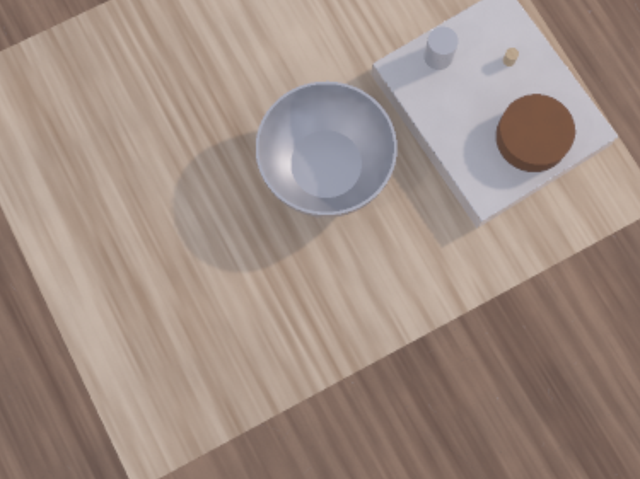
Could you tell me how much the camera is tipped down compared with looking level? 76 deg
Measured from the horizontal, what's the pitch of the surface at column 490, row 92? 0 deg
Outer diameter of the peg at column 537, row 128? 2 inches
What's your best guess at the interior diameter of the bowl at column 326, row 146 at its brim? 3 inches
